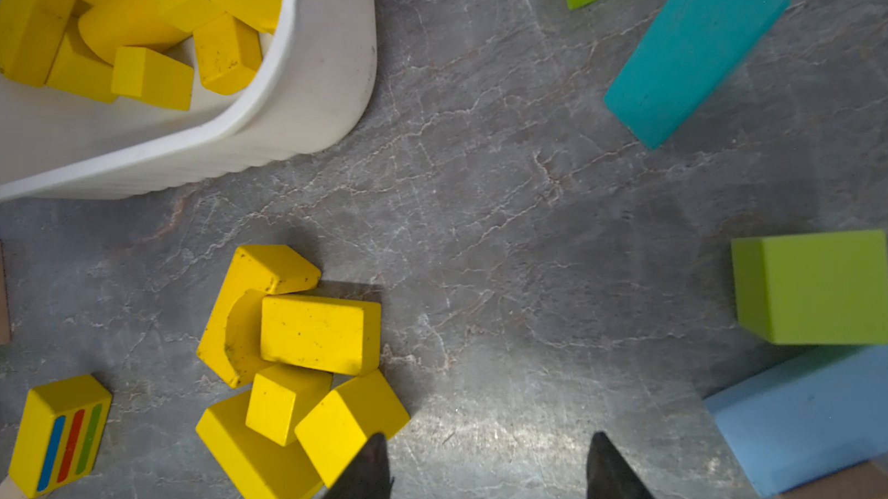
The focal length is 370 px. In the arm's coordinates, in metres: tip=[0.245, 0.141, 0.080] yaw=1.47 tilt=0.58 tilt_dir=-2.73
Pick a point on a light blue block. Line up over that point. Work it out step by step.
Light blue block: at (834, 411)
Spot straight below the gripper: (532, 379)
Error right in the picture ≈ 0.099 m
Error up in the picture ≈ 0.004 m
Picture right, in the arm's axes = (cos(yaw), sin(yaw)) = (cos(1.47), sin(1.47)) = (0.101, 0.995)
Picture up, in the arm's axes = (-sin(yaw), cos(yaw)) = (-0.995, 0.101)
Move = error right × picture right + error up × picture up = 0.099 × (0.101, 0.995) + 0.004 × (-0.995, 0.101) = (0.006, 0.099) m
Goal = tip + move = (0.245, 0.141) + (0.006, 0.099) = (0.251, 0.240) m
Distance to move = √(0.006² + 0.099²) = 0.099 m
Lined up already (within 0.02 m)? 0.099 ≥ 0.02, so no
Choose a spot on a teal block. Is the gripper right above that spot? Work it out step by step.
Teal block: at (697, 39)
Spot straight below the gripper: (532, 379)
Error right in the picture ≈ 0.058 m
Error up in the picture ≈ 0.114 m
Picture right, in the arm's axes = (cos(yaw), sin(yaw)) = (cos(1.47), sin(1.47)) = (0.101, 0.995)
Picture up, in the arm's axes = (-sin(yaw), cos(yaw)) = (-0.995, 0.101)
Move = error right × picture right + error up × picture up = 0.058 × (0.101, 0.995) + 0.114 × (-0.995, 0.101) = (-0.108, 0.069) m
Goal = tip + move = (0.245, 0.141) + (-0.108, 0.069) = (0.137, 0.210) m
Distance to move = √((-0.108)² + 0.069²) = 0.128 m
Lined up (within 0.02 m)? 0.128 ≥ 0.02, so no
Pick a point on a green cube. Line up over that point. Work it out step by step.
Green cube: at (815, 287)
Spot straight below the gripper: (532, 379)
Error right in the picture ≈ 0.087 m
Error up in the picture ≈ 0.041 m
Picture right, in the arm's axes = (cos(yaw), sin(yaw)) = (cos(1.47), sin(1.47)) = (0.101, 0.995)
Picture up, in the arm's axes = (-sin(yaw), cos(yaw)) = (-0.995, 0.101)
Move = error right × picture right + error up × picture up = 0.087 × (0.101, 0.995) + 0.041 × (-0.995, 0.101) = (-0.032, 0.091) m
Goal = tip + move = (0.245, 0.141) + (-0.032, 0.091) = (0.213, 0.232) m
Distance to move = √((-0.032)² + 0.091²) = 0.096 m
Lined up already (within 0.02 m)? 0.096 ≥ 0.02, so no
